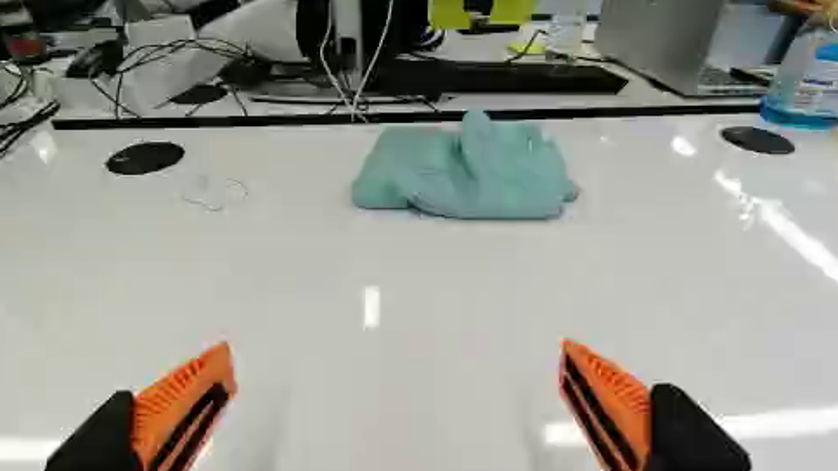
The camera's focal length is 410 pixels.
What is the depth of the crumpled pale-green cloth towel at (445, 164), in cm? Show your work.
Actual size ≈ 23.9 cm
Edges: (363, 162), (567, 168)
Size in pixels = √((567 − 363)² + (168 − 162)²) = 204 px
Depth = focal length × actual size ÷ size in pixels = 410 × 23.9 ÷ 204 = 48.0 cm
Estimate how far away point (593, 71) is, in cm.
71.6
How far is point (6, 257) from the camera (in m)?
0.360
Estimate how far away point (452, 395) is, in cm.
25.5
